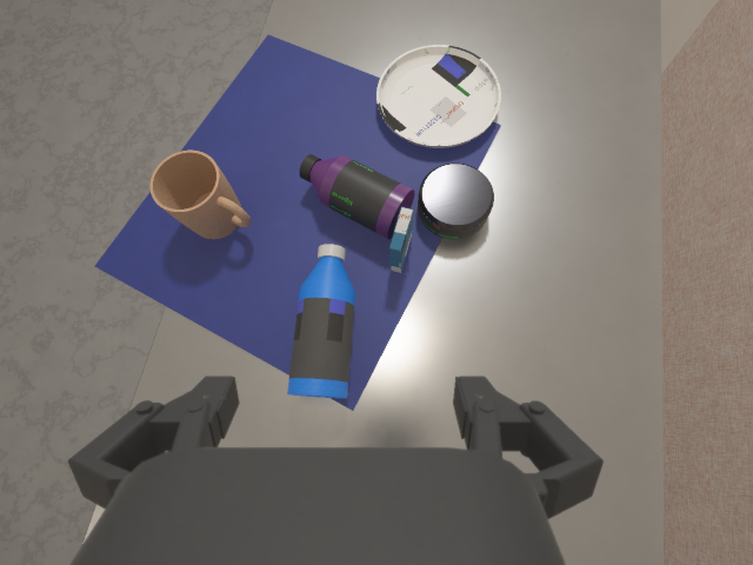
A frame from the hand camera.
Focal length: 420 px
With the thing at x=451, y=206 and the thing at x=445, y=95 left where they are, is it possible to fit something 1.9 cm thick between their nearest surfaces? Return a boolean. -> True
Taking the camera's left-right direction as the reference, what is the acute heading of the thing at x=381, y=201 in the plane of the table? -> 31°.
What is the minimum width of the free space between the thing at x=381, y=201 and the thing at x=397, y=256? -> 0.4 cm.
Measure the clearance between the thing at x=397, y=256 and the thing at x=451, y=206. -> 1.9 cm.
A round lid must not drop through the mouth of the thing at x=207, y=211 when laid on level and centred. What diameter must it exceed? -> 6.8 cm.
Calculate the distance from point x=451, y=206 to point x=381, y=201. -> 8.1 cm.
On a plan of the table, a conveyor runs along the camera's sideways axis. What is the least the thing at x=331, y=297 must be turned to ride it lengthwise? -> 86°.
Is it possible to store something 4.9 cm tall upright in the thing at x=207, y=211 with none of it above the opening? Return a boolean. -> True
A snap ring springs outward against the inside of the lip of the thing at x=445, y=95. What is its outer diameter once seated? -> 15.1 cm.
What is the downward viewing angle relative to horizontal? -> 72°.
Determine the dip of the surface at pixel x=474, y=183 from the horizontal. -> 0°.
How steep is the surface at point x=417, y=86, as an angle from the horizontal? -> 0°.
